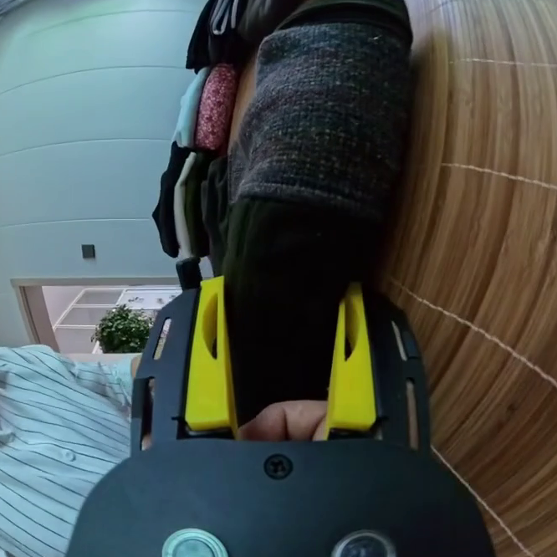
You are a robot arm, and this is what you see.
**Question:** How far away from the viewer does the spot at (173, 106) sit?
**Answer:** 149.1 centimetres or so.

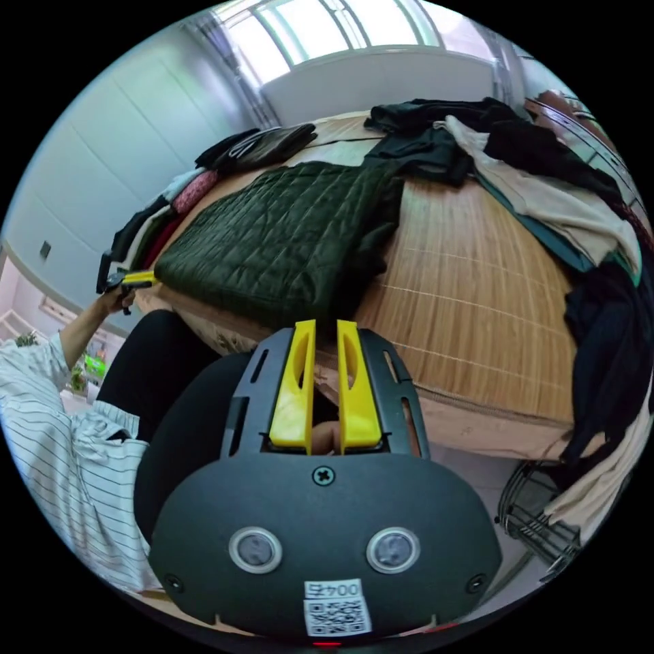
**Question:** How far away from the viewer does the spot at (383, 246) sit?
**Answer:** 30.0 centimetres or so.

